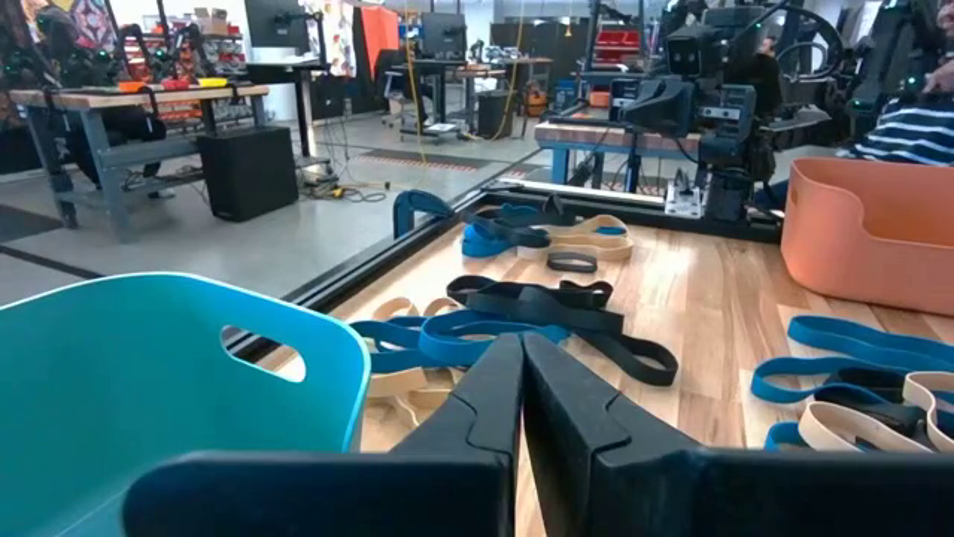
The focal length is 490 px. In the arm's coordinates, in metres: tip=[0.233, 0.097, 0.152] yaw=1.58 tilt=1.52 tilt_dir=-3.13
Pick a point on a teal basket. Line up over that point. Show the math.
Teal basket: pixel (127, 390)
Going straight down, the gripper lands: below the picture
Gap right in the picture: about -0.206 m
Gap up in the picture: about 0.125 m
Picture right, in the arm's axes = (cos(yaw), sin(yaw)) = (cos(1.58), sin(1.58)) = (-0.009, 1.000)
Picture up, in the arm's axes = (-sin(yaw), cos(yaw)) = (-1.000, -0.009)
Move = gap right * picture right + gap up * picture up = -0.206 * (-0.009, 1.000) + 0.125 * (-1.000, -0.009) = (-0.123, -0.207) m
Target = tip + move = (0.233, 0.097) + (-0.123, -0.207) = (0.110, -0.110) m
Distance to move = sqrt((-0.123)^2 + (-0.207)^2) = 0.241 m
Lined up already (within 0.02 m)? 0.241 >= 0.02, so no
